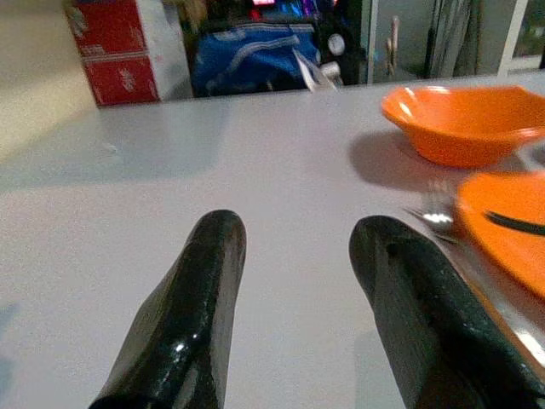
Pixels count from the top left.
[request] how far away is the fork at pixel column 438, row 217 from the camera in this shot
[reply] 272 millimetres
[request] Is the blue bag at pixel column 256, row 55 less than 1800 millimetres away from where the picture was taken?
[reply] Yep
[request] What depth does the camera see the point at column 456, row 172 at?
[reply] 338 millimetres
